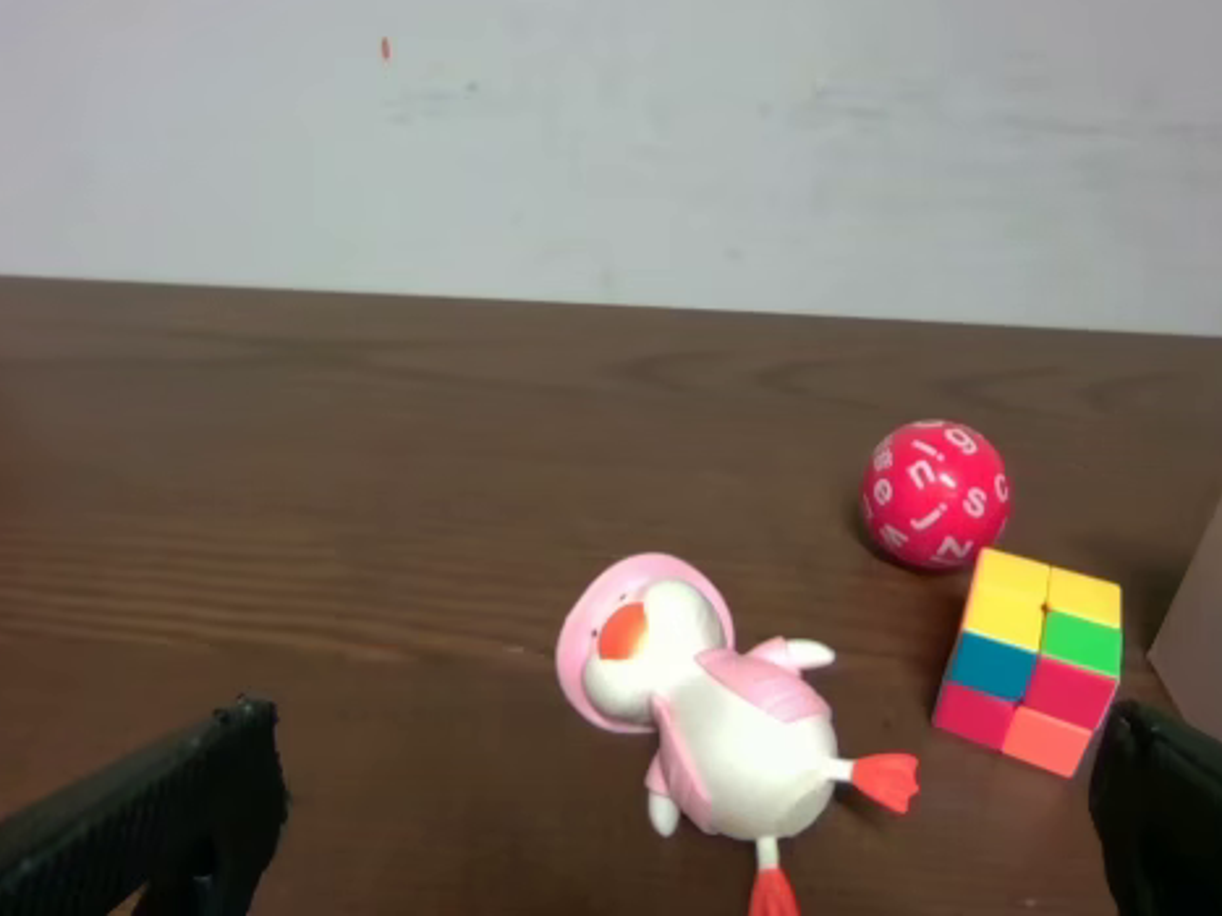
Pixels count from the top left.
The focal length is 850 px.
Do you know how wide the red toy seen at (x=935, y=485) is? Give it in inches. About 2.3 inches.
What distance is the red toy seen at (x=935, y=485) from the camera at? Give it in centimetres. About 34.5 centimetres.
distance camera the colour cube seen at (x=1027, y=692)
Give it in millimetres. About 278 millimetres.
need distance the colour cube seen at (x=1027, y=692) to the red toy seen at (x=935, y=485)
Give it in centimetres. About 9.4 centimetres.
